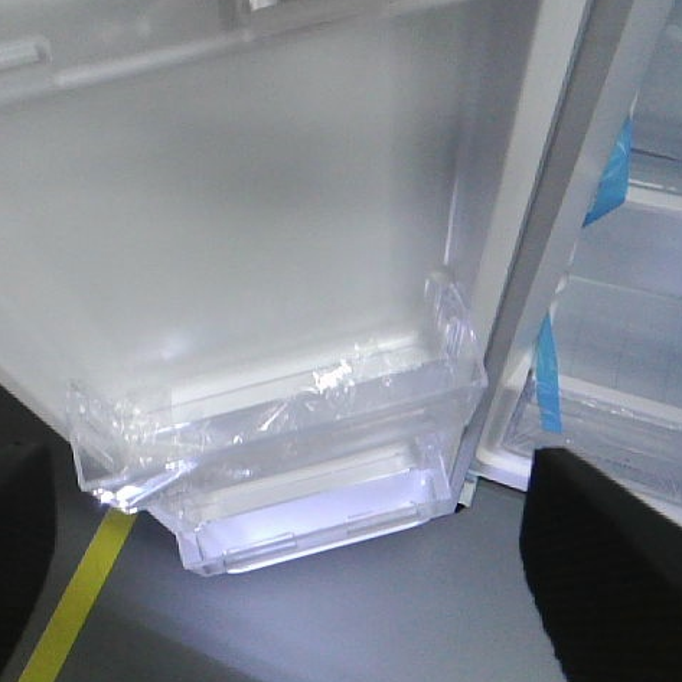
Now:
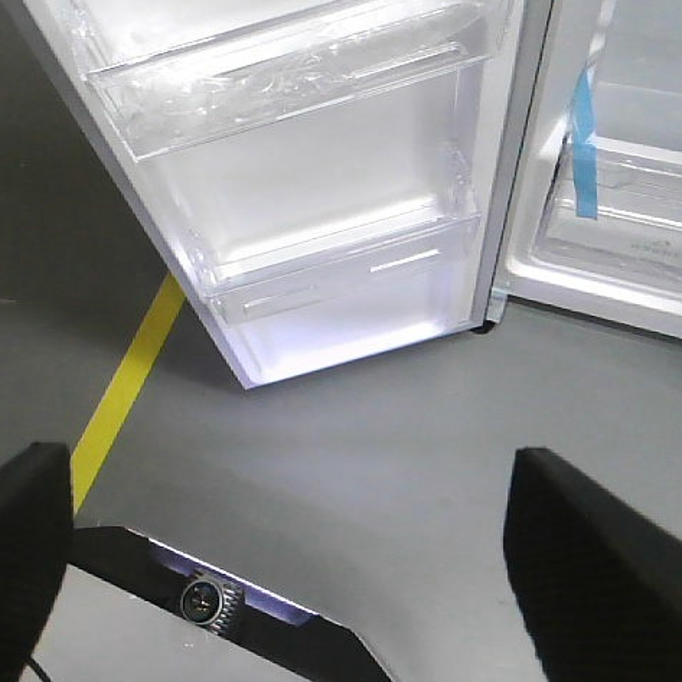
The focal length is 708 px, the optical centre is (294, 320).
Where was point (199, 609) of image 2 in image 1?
out of view
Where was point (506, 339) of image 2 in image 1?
[477, 523]
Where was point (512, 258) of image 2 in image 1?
[483, 450]
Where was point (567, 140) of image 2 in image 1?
[532, 375]
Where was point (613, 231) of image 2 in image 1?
[577, 444]
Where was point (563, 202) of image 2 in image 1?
[529, 417]
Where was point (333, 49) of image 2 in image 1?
[314, 416]
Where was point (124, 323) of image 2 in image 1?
hidden
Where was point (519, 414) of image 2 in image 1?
[489, 605]
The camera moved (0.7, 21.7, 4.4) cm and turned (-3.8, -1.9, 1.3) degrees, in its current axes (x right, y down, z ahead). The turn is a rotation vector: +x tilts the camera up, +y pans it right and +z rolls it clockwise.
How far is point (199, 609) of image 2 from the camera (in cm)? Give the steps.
Match in image 1: out of view, so can't triangulate
Depth by eye ~ 90.5 cm
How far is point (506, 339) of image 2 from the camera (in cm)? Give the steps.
Match in image 1: (477, 523)
Lens distortion: small
Without the rotation = (477, 523) rotated by (3.8, 1.9, -1.3) degrees = (503, 470)
Disparity in y = 470 - 339 = 131 px
Pixels from centre = 470 - 320 = 150 px
Depth = (focal length * move down - pixels from centre * move ahead) / disparity = (708 * 21.7 - 150 * 4.4) / 131 = (15363.6 - 660) / 131 = 14703.6 / 131 = 112.2 cm
